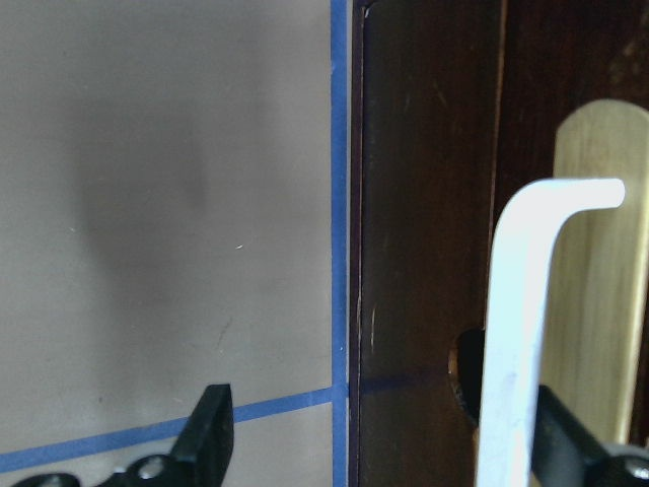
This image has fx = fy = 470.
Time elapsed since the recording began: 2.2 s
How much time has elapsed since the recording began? The time elapsed since the recording began is 2.2 s.
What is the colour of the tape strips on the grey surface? Blue
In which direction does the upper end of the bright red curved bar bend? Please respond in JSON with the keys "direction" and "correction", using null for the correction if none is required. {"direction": "right", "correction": "The curved bar is white, not red."}
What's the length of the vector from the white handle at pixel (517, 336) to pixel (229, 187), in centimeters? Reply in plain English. I'd say 16.8cm.
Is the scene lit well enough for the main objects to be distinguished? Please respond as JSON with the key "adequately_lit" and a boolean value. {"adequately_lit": true}
